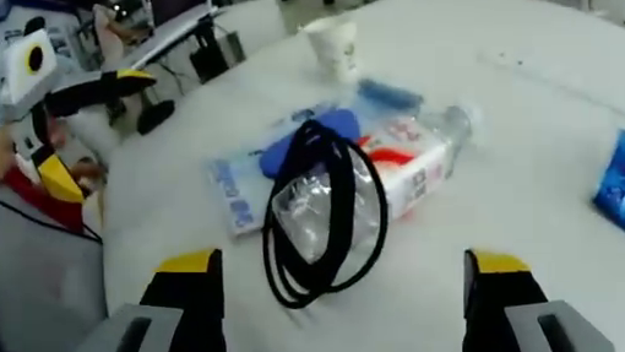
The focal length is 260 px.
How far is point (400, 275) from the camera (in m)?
0.145
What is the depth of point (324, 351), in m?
0.115
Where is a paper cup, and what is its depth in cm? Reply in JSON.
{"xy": [331, 34], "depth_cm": 31.2}
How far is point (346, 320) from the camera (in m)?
0.129
